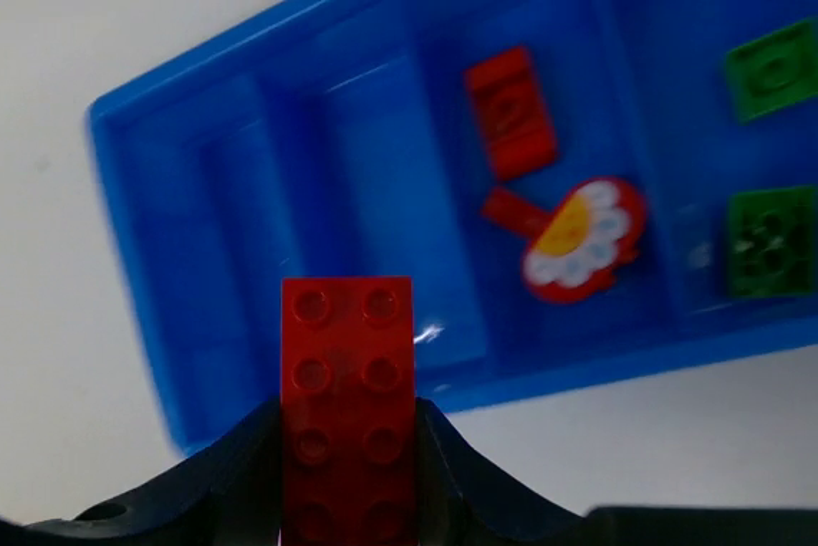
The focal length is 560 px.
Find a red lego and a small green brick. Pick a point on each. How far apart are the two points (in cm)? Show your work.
Red lego: pixel (348, 401), depth ≈ 13.3 cm
Small green brick: pixel (771, 70), depth ≈ 24.6 cm
Offset in the image plane ≈ 22.6 cm
Depth offset = 24.6 − 13.3 = 11.3 cm
Straight-line distance = √(offset in the image plane² + depth offset²) = √(22.6² + 11.3²) = 25.3 cm
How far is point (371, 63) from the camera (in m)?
0.31
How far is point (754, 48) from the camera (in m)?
0.25
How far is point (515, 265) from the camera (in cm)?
30.5
